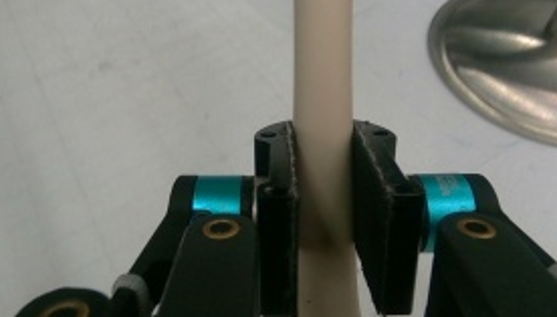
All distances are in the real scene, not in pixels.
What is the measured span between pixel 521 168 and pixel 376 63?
101mm

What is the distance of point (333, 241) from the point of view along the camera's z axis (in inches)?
3.84

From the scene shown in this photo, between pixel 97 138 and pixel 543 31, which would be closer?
pixel 97 138

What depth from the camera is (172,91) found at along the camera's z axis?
0.263 metres

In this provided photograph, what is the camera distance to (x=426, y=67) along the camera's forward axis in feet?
0.874

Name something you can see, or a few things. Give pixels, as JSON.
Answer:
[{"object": "handle", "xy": [323, 43]}]

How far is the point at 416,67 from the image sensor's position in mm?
267

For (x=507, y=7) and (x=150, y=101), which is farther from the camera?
(x=507, y=7)

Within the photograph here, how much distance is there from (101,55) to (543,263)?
28.1 centimetres

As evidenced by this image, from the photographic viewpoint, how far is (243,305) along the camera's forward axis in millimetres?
52

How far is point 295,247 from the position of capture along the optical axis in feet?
0.255

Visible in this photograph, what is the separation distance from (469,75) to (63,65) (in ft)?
0.828

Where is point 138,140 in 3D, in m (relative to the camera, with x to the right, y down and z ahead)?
(-0.078, -0.010, 0.243)

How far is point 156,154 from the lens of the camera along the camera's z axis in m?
0.237

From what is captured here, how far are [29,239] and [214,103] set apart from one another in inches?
4.65

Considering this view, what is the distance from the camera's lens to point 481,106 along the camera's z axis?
9.63 inches

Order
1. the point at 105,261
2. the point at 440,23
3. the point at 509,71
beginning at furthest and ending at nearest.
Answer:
the point at 440,23
the point at 509,71
the point at 105,261

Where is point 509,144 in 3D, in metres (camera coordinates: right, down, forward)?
(0.122, -0.008, 0.232)
